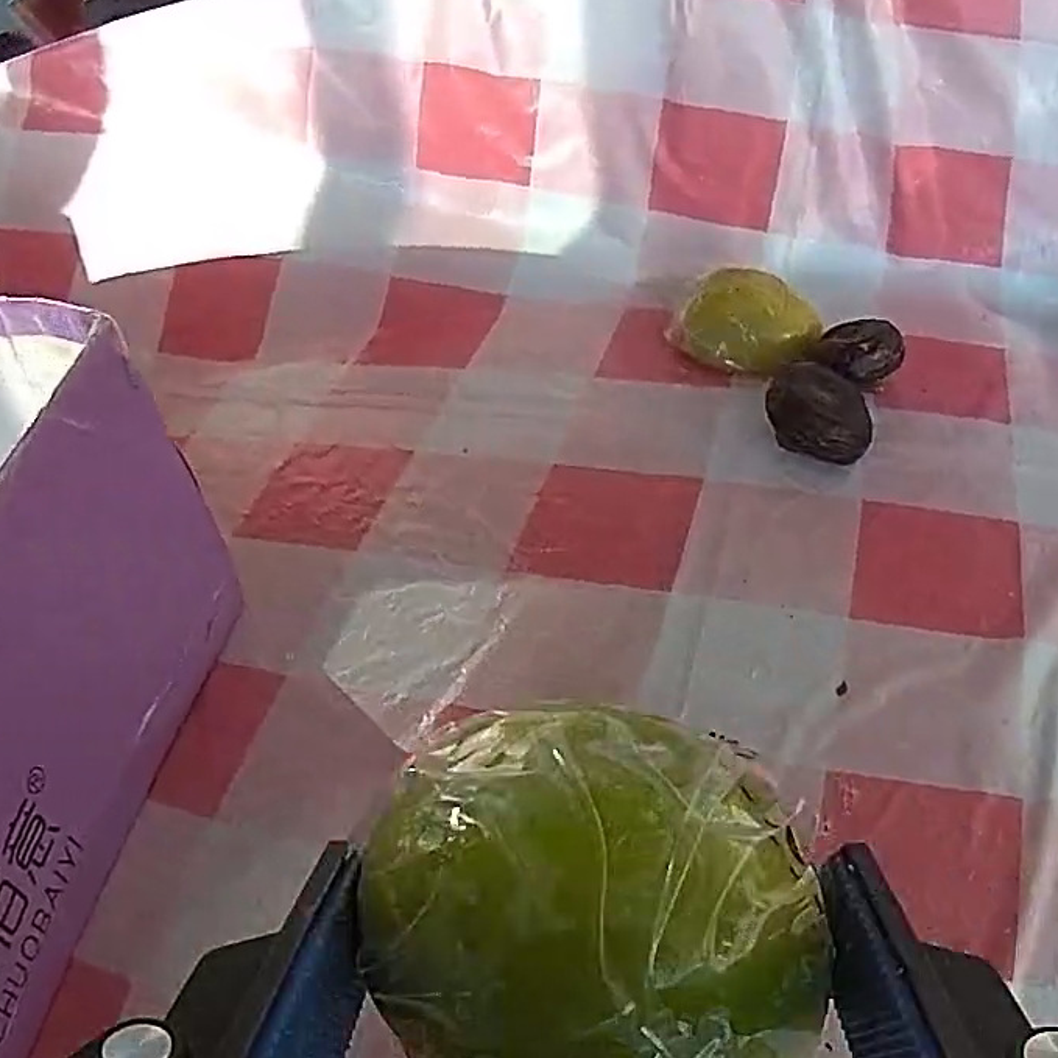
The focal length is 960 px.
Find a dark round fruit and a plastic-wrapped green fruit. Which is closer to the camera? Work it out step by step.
Dark round fruit: at (820, 412), depth ≈ 32.2 cm
Plastic-wrapped green fruit: at (586, 904), depth ≈ 9.2 cm
Compare the depths: 9.2 < 32.2
Closer: plastic-wrapped green fruit
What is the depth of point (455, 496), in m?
0.347
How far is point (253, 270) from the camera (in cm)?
42.9
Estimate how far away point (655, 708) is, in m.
0.277
